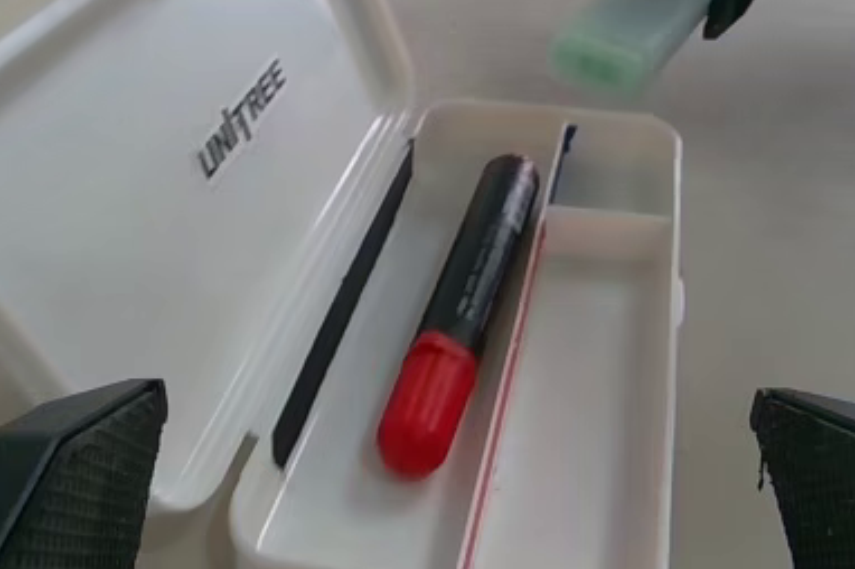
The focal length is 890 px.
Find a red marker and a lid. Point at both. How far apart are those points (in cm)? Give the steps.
Red marker: at (435, 384), depth ≈ 17.9 cm
Lid: at (137, 193), depth ≈ 16.1 cm
Offset in the image plane ≈ 6.6 cm
Depth offset = 17.9 − 16.1 = 1.8 cm
Straight-line distance = √(offset in the image plane² + depth offset²) = √(6.6² + 1.8²) = 6.8 cm
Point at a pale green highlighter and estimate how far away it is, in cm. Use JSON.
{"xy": [643, 14], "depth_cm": 24.2}
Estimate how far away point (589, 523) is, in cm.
16.6
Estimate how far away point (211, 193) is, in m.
0.183
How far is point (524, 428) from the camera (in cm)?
18.5
